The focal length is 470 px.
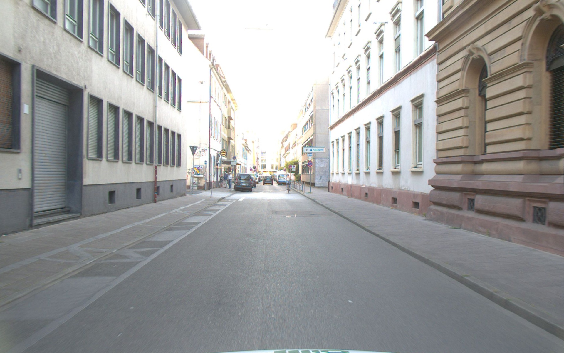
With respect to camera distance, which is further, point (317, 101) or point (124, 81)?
point (317, 101)

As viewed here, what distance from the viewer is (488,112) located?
12021 millimetres

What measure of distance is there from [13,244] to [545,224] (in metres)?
10.9

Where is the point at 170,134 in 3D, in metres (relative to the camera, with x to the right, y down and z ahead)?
(-6.81, -2.18, 27.84)

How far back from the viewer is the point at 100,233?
12469 mm

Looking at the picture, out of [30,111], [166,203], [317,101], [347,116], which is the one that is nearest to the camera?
[30,111]

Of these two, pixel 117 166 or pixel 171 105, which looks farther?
pixel 171 105

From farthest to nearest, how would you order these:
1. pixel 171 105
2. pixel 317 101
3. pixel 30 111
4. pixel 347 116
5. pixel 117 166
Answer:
1. pixel 317 101
2. pixel 347 116
3. pixel 171 105
4. pixel 117 166
5. pixel 30 111

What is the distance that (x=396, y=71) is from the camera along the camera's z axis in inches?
865

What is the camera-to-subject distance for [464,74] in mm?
13578

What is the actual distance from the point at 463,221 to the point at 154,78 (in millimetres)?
16981

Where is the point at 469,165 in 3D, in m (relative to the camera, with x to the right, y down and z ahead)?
(5.22, -0.22, 13.54)

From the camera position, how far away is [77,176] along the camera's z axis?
581 inches

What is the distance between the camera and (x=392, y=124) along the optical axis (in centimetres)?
2211

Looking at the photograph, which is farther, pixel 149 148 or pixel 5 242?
pixel 149 148

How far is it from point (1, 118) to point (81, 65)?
4.44 m

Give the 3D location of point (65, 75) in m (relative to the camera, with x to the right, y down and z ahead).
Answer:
(-6.33, -2.68, 13.61)

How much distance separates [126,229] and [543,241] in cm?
1072

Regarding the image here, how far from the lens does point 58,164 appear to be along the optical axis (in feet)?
45.6

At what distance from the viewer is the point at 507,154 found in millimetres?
11012

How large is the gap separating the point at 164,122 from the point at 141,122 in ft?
13.7

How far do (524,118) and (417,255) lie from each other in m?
3.85

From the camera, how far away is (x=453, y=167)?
14.2 metres
